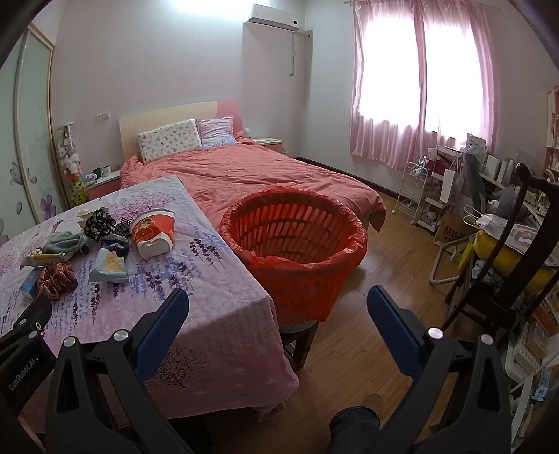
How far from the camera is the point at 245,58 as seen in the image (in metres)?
2.11

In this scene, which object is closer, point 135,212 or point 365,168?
point 135,212

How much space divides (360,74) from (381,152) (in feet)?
3.36

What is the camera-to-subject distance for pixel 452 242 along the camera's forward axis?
135.1 cm

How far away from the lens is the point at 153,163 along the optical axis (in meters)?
1.73

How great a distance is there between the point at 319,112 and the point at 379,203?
7.108 feet

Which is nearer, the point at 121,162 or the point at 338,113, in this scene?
the point at 121,162

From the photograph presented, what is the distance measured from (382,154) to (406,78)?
982 mm

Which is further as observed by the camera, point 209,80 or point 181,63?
point 209,80

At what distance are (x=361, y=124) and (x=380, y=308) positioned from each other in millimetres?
2734

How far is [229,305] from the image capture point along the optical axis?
22.6cm

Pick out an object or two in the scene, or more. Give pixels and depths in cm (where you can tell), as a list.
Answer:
- crumpled blue wrapper (110, 267): 23.3 cm
- checked scrunchie (57, 279)
- red paper cup (154, 232): 28.7 cm
- dark wooden chair (517, 269)
- coral cover (261, 174): 139.7 cm
- red bag (297, 244): 57.1 cm

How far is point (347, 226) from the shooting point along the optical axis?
0.43m

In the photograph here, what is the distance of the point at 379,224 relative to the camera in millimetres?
1336

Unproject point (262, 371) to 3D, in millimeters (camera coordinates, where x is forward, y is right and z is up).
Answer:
(271, -26, -215)

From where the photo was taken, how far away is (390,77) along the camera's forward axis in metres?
1.73

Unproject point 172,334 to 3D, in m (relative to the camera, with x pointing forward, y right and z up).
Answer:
(0.081, -0.049, -0.048)

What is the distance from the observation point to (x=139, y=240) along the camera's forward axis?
279 mm
